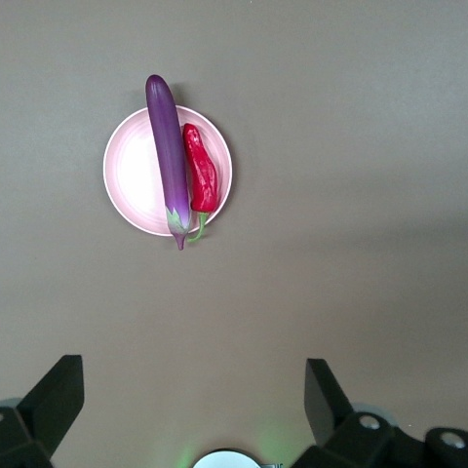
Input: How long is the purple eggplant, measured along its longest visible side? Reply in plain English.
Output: 0.233 meters or so.
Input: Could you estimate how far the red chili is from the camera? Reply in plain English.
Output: Roughly 0.551 meters.
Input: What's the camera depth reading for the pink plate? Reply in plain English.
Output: Maybe 0.598 meters.
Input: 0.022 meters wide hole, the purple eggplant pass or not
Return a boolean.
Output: False
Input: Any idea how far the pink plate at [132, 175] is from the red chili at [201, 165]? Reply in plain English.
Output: Looks like 0.122 meters.
